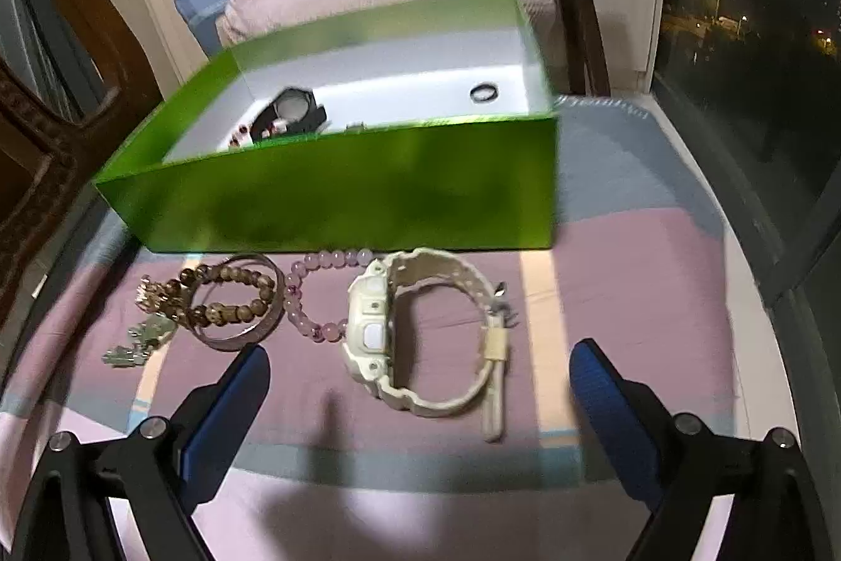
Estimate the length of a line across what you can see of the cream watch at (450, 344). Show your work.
Real size ≈ 5.8 cm
Edges: (344, 337), (508, 348)
Apparent size = √((508 − 344)² + (348 − 337)²) = 164 px
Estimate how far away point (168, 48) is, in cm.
101.0
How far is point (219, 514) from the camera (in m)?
0.117
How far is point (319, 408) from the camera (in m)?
0.148
